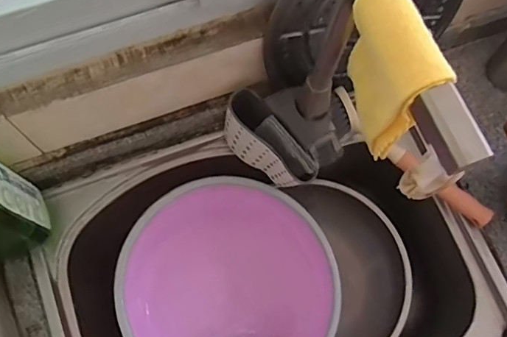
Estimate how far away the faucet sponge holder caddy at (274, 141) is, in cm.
64.4
